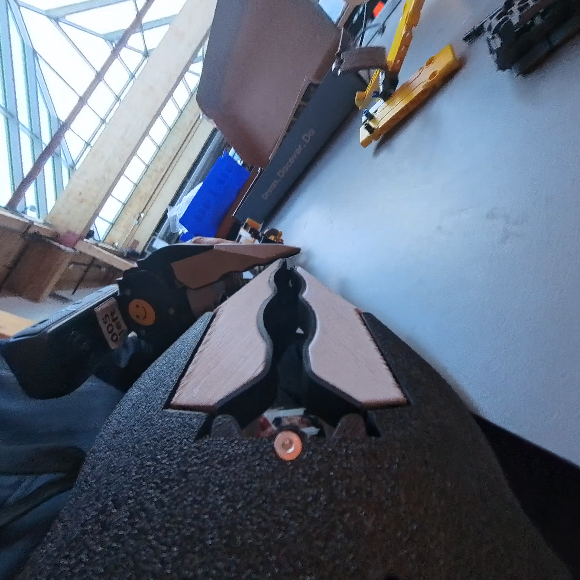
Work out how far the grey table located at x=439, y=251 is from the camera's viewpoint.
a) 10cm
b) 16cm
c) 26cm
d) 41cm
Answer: a) 10cm
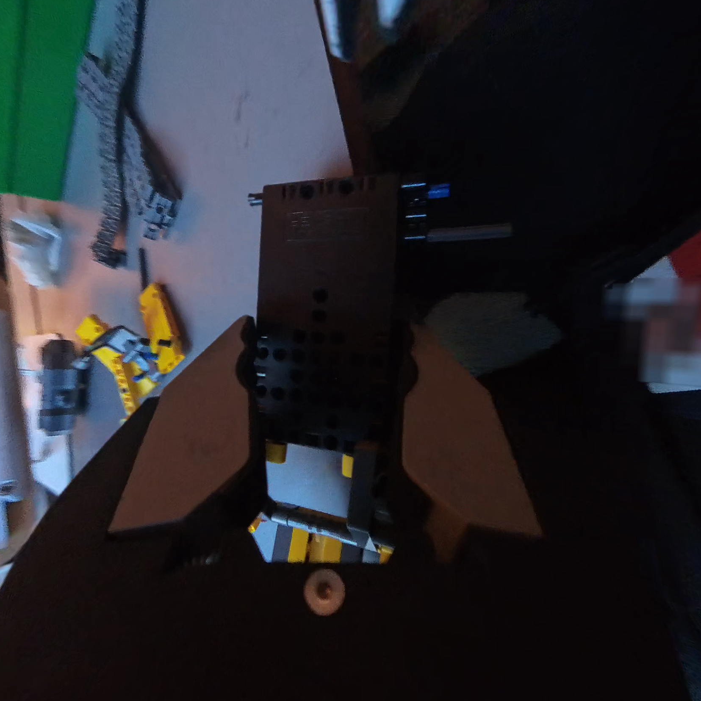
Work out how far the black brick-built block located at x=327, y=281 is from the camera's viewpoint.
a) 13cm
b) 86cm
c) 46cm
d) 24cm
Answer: a) 13cm
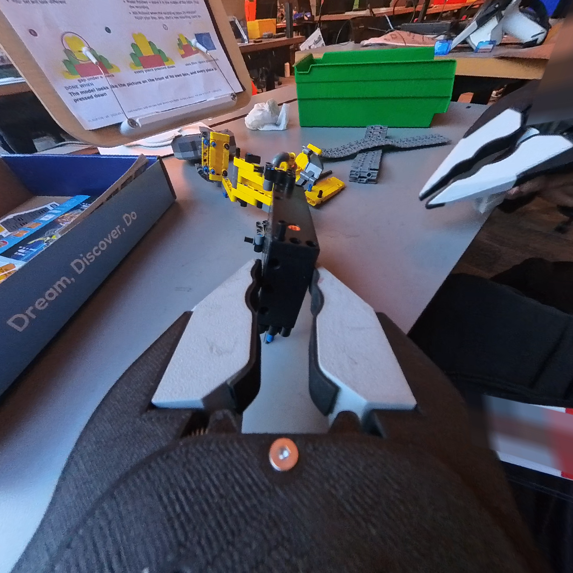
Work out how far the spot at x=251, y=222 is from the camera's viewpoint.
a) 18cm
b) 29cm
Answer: b) 29cm
